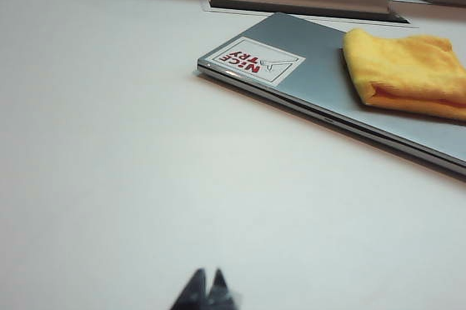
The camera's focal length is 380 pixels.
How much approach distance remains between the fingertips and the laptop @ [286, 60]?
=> 0.376 meters.
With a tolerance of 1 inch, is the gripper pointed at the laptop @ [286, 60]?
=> No.
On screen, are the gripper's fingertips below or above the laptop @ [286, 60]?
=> Below.
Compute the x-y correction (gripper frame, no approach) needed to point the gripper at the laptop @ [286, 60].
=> Right 0.054 meters, down 0.065 meters.
